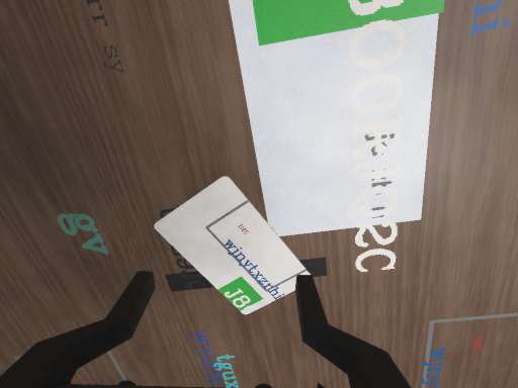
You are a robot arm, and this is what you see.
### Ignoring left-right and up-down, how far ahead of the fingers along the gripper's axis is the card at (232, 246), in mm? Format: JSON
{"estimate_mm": 37}

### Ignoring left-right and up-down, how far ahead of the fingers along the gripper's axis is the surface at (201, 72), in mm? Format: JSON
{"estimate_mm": 35}

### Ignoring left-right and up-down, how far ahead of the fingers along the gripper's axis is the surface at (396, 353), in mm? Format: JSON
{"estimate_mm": 38}

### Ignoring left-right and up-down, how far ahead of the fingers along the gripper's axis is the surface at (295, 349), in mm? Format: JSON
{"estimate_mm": 39}

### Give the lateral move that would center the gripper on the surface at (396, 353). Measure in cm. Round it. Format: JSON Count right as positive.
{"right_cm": 11}

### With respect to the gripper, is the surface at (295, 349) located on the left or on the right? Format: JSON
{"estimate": "right"}

